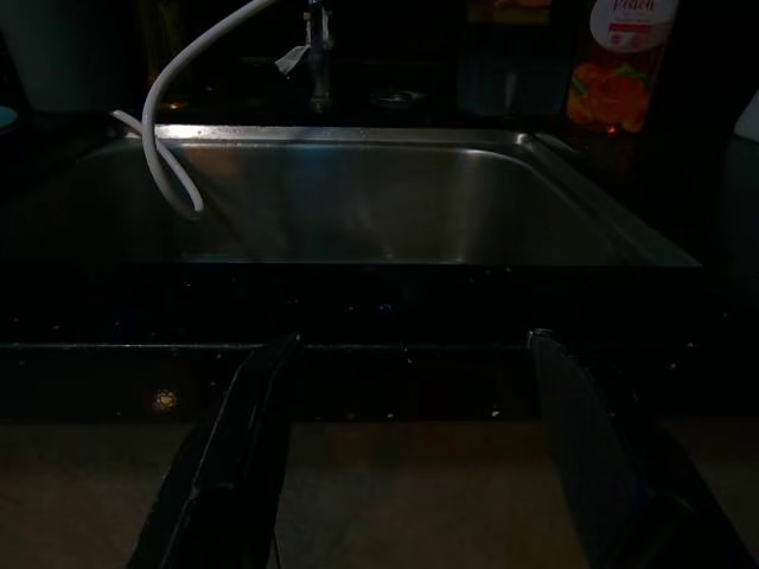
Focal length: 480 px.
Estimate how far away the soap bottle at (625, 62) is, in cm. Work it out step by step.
Real size ≈ 8.2 cm
Edge pixels: (582, 50), (658, 71)
Size in pixels = sqrt((658 - 582)^2 + (71 - 50)^2) = 79 px
Depth = focal length * real size / size in pixels = 480 * 8.2 / 79 = 49.8 cm
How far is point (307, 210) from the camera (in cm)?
66.2
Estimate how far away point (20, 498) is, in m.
0.295
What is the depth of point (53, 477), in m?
0.284
